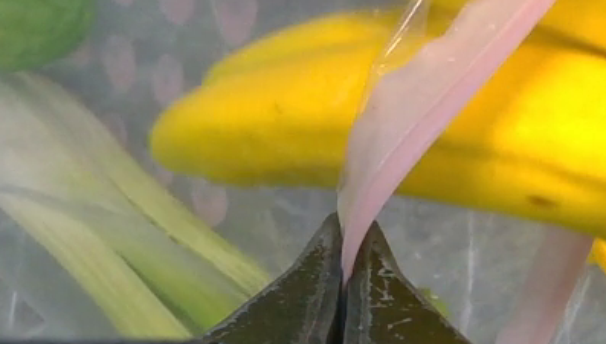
lens-to-pink zipper near <470, 40> distance (centimeters): 12
farther of the spot at pixel <277, 104> and the spot at pixel <448, 257>: spot at pixel <448, 257>
range to the pale leek near <96, 223> (centimeters): 36
